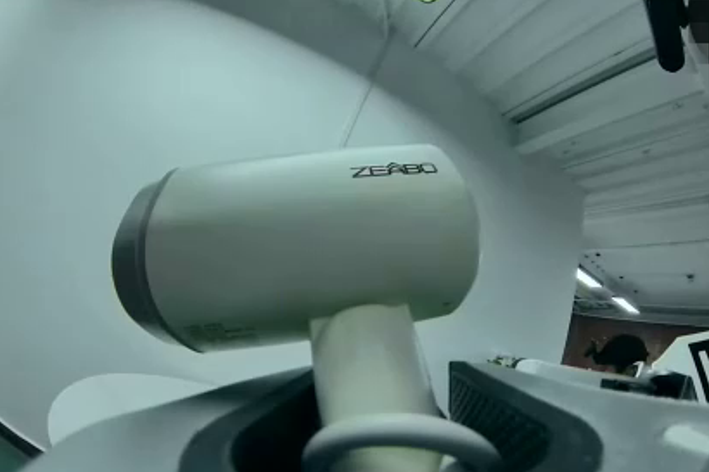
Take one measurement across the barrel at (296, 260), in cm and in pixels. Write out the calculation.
Actual span ≈ 7.3 cm
Endpoints: (285, 157), (305, 336)
Span in the image = √((305 − 285)² + (336 − 157)²) = 180 px
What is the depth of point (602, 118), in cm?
101.9
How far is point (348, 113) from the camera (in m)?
1.059
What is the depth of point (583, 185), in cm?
170.0
